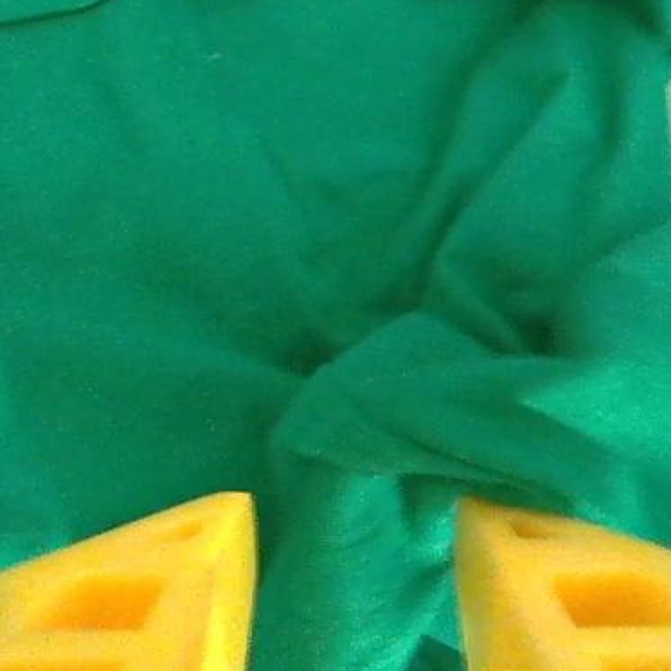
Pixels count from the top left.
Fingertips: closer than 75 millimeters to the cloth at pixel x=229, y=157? no
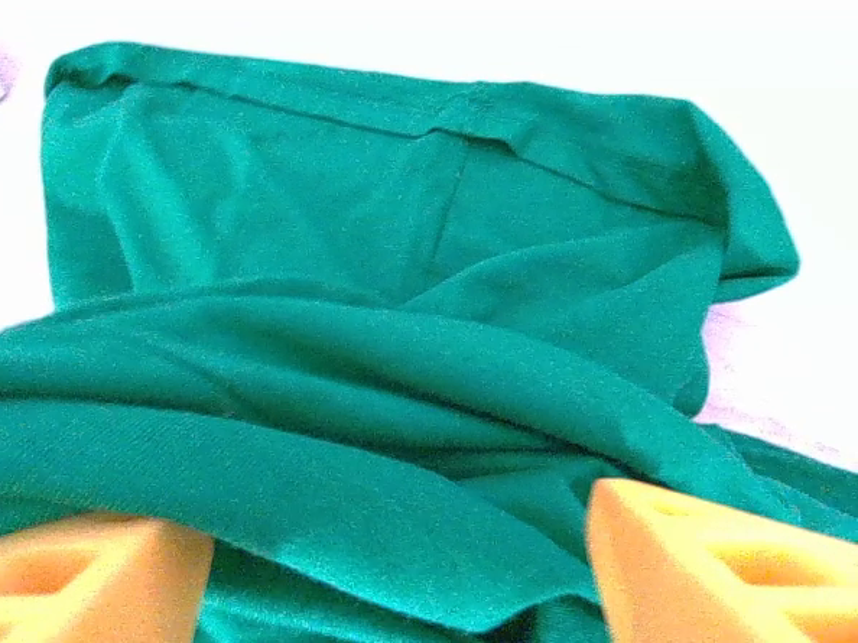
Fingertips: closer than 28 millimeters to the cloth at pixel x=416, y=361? no
